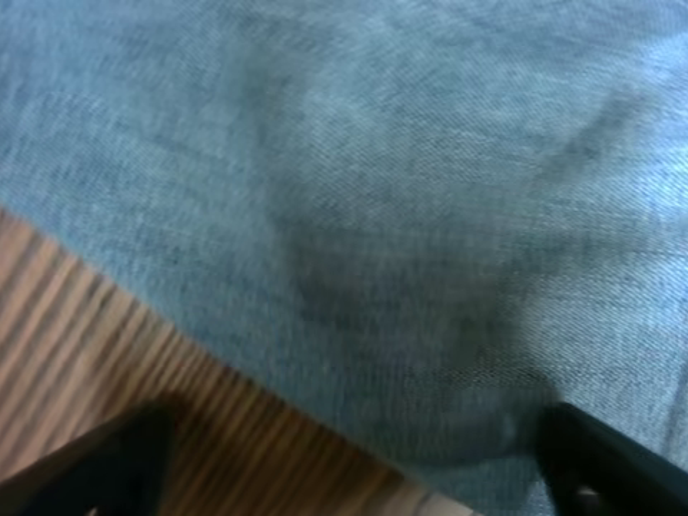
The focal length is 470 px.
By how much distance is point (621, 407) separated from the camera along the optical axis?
0.336 ft

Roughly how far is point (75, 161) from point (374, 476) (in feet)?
0.300

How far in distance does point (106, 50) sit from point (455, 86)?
0.232 ft

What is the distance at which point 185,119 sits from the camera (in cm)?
9.5

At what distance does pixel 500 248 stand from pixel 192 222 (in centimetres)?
6.5

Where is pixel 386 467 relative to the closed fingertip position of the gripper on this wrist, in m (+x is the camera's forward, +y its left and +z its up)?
(0.007, -0.007, -0.012)

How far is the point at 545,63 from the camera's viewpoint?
0.095m

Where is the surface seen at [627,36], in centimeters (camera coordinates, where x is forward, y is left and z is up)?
(9.5, -6.0, 4.7)

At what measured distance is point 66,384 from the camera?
9.9 centimetres

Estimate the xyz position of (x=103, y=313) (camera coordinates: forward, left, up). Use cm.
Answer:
(9.8, 5.0, -1.2)

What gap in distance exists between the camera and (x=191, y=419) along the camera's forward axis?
10.0 cm

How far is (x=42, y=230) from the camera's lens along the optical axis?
0.315 ft

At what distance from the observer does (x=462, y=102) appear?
0.096 meters

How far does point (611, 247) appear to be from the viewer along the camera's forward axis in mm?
99

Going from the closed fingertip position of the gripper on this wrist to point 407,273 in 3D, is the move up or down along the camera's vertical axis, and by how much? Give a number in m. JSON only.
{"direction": "up", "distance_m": 0.031}

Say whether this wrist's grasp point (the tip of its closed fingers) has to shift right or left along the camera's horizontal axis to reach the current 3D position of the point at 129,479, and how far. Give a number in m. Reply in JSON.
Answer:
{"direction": "left", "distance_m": 0.039}

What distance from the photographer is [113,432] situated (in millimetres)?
77

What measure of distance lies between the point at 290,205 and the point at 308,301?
2.0 centimetres

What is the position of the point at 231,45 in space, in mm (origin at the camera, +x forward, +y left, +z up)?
(94, 23, 43)

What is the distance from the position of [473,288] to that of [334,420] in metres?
0.041

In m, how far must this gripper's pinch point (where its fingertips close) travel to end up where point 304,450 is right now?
0.014

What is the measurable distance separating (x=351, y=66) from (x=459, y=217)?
3.8 cm
